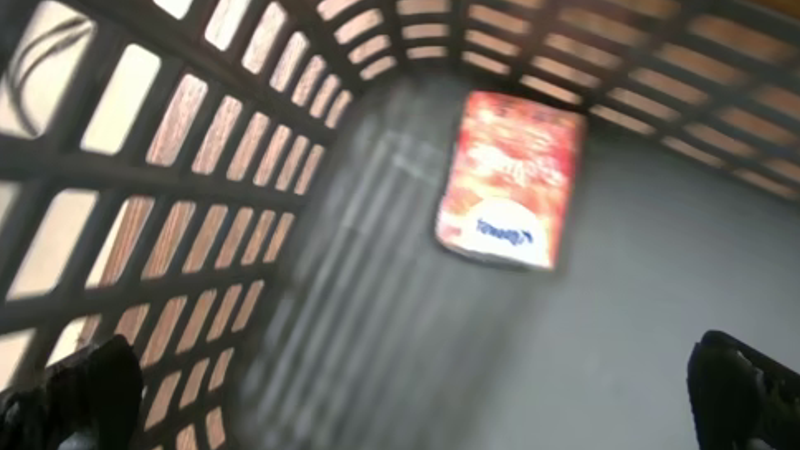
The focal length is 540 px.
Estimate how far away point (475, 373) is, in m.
0.265
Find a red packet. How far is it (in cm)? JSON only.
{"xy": [503, 207], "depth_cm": 24.9}
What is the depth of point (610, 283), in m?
0.265
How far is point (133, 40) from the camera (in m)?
0.118
